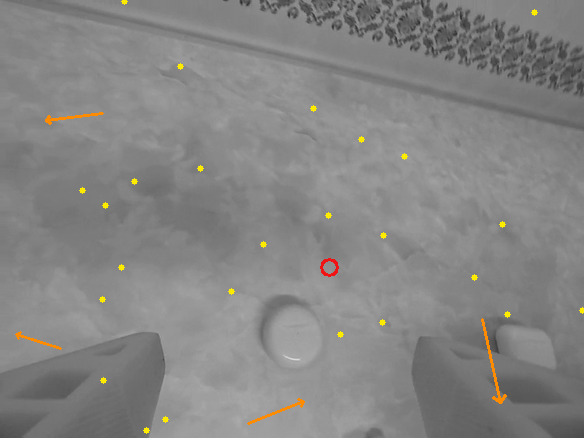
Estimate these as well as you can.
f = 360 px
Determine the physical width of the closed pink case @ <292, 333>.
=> around 1.9 inches
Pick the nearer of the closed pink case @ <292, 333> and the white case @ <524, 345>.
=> the closed pink case
